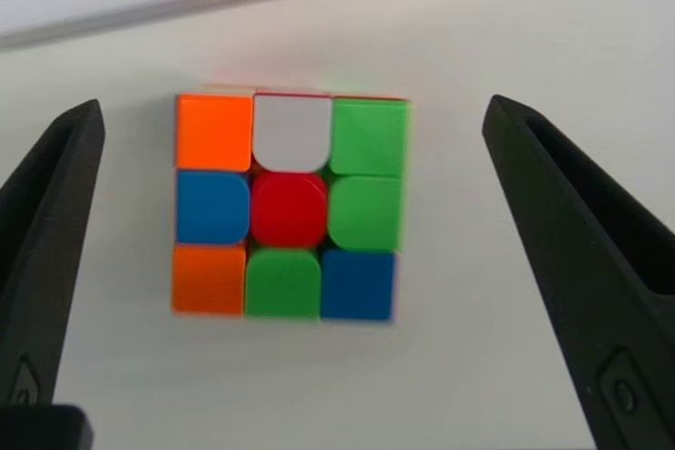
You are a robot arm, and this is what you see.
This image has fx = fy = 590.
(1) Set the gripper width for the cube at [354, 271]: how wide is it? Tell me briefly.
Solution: Around 1.8 centimetres across.
